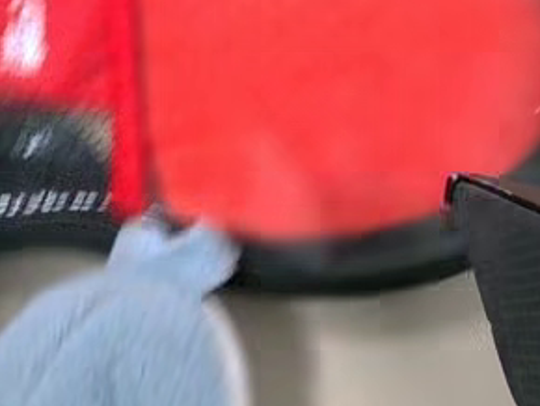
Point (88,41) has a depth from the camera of 226 millimeters.
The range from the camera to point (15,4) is 233 millimeters.
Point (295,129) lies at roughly 208 millimeters from the camera.
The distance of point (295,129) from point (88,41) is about 73 millimeters.
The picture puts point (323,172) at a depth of 202 millimeters.
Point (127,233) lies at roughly 196 millimeters from the camera.
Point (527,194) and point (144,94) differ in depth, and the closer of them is point (527,194).
